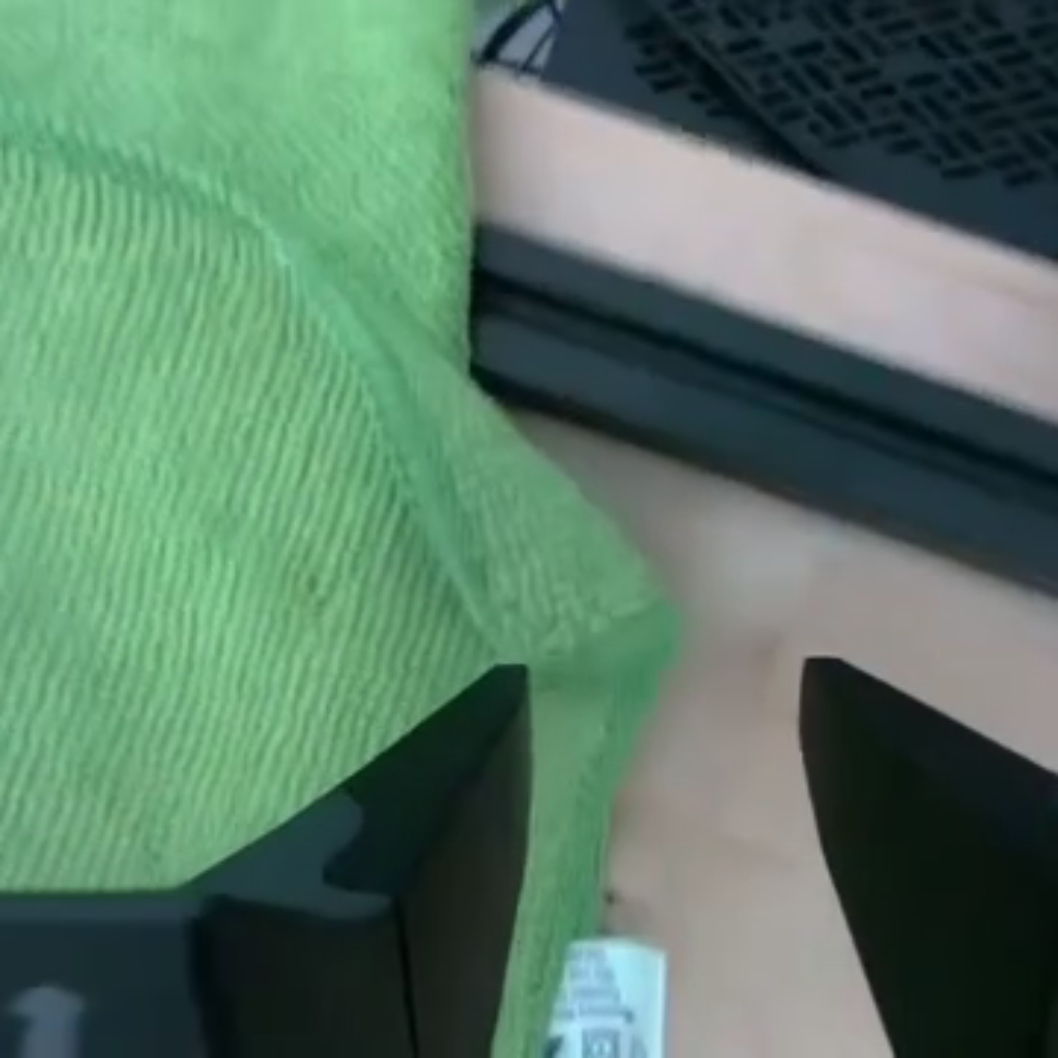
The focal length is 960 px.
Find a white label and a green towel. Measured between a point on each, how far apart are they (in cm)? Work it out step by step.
White label: at (612, 994), depth ≈ 14.1 cm
Green towel: at (98, 515), depth ≈ 14.1 cm
Difference across the image ≈ 10.5 cm
Depth difference = 14.1 - 14.1 = 0.0 cm
Straight-line distance = sqrt(difference across the image^2 + depth difference^2) = sqrt(10.5^2 + 0.0^2) = 10.5 cm
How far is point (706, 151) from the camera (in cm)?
14.7
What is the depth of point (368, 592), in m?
0.14
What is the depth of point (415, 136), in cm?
13.5
